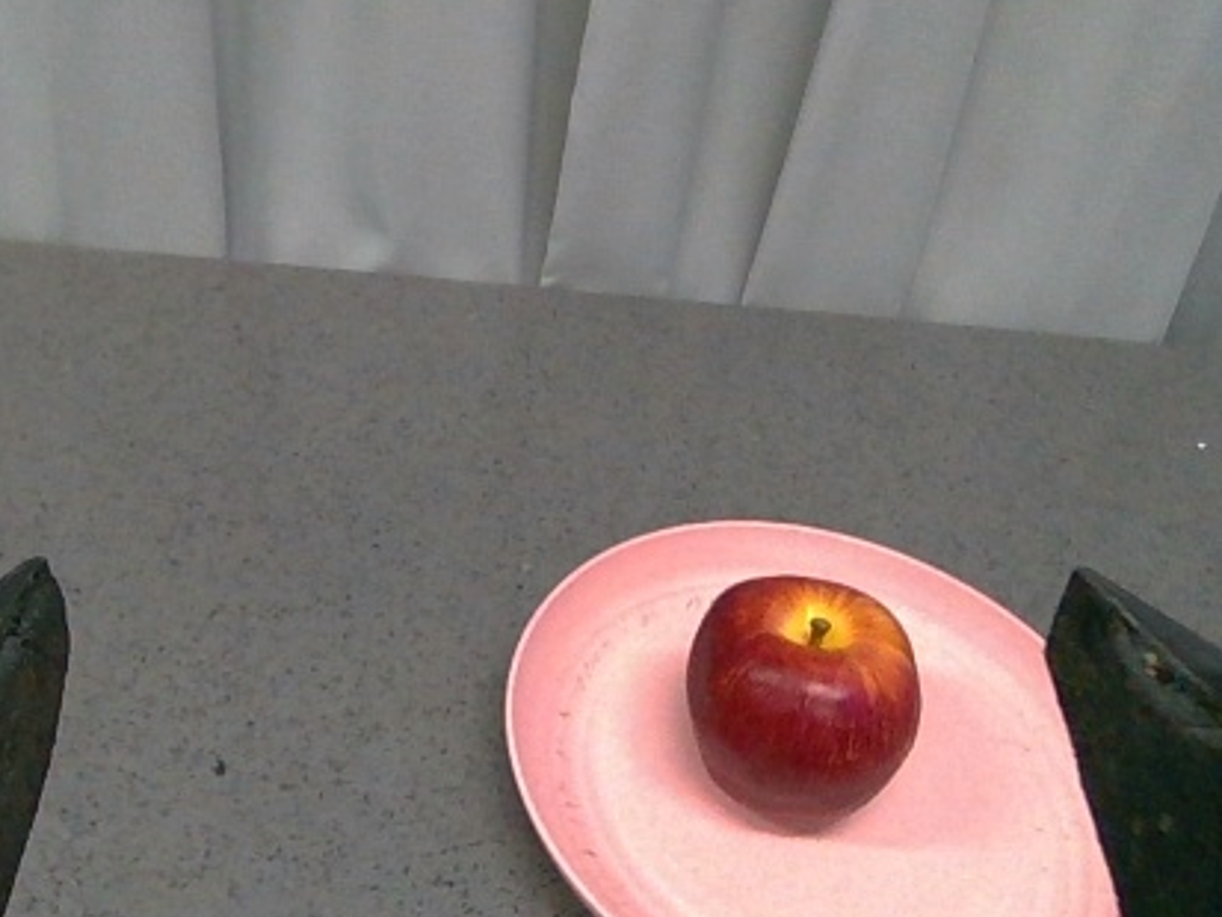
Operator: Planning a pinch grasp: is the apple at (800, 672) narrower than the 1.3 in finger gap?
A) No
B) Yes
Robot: A
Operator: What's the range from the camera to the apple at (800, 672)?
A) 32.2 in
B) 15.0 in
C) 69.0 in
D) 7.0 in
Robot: B
